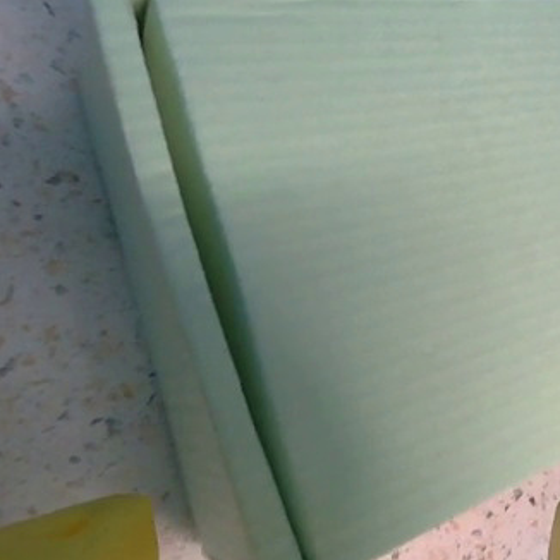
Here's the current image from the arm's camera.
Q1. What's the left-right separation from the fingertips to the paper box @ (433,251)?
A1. 0.6 in to the right

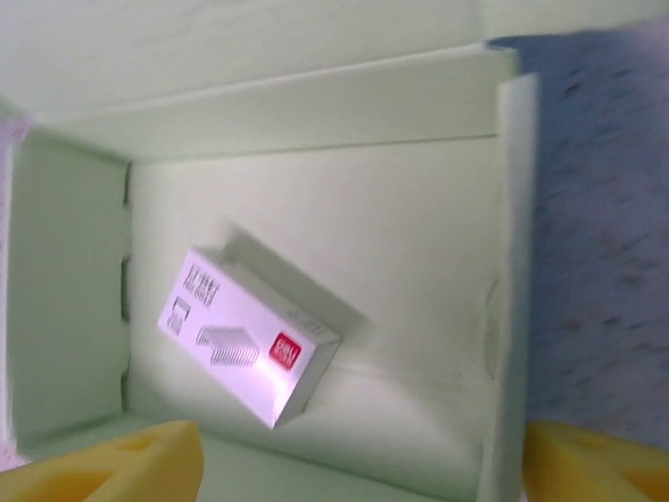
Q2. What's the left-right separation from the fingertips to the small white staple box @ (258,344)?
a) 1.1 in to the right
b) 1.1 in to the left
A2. b

